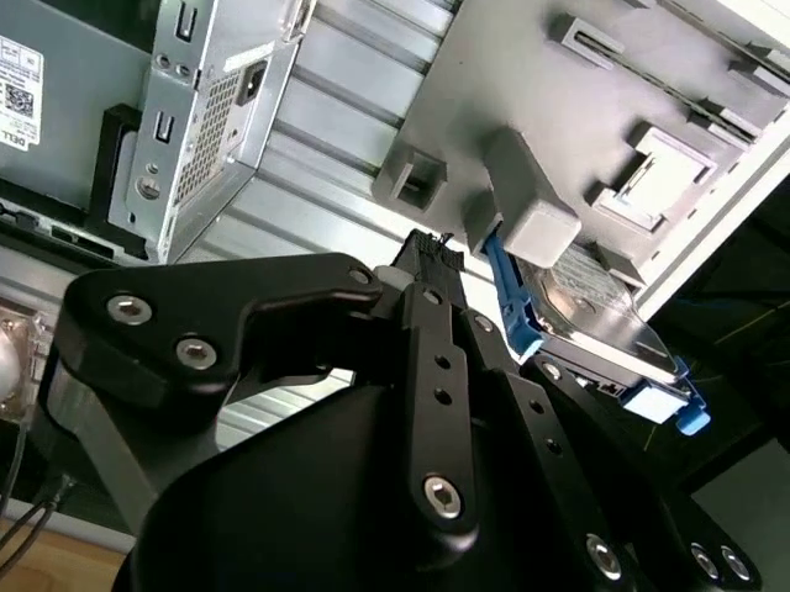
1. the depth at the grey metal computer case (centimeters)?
Maybe 18.1 cm.
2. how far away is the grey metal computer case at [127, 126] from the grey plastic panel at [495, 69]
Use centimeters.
Roughly 22.7 cm.
